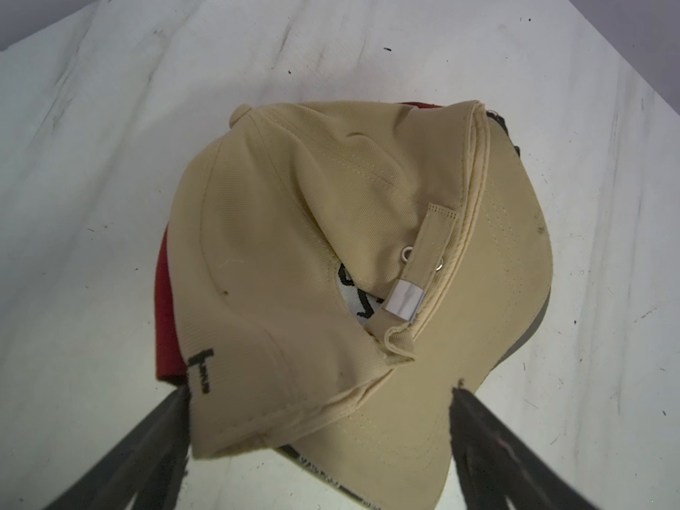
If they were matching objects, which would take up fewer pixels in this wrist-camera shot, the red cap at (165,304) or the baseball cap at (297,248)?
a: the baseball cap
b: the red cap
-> a
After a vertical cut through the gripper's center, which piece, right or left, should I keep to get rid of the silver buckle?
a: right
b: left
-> b
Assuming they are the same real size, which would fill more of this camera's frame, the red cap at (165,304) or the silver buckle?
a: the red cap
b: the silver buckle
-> a
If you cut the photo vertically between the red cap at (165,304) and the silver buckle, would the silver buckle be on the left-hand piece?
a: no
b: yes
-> a
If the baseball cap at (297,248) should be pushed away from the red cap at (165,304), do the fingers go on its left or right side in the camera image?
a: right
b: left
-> b
